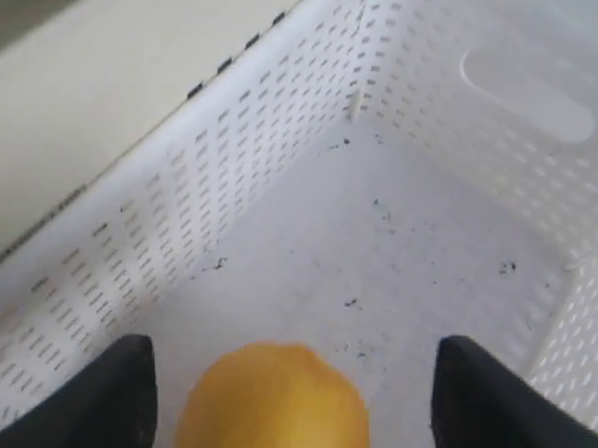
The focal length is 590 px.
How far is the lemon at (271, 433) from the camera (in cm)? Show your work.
Physical span ≈ 5.6 cm
Edge pixels: (176, 433), (368, 433)
Span in pixels = 368 − 176 = 192 px
Depth = focal length × physical span ÷ span in pixels = 590 × 5.6 ÷ 192 = 17.2 cm
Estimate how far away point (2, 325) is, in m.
0.14
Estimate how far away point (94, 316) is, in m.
0.18
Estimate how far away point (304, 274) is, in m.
0.24
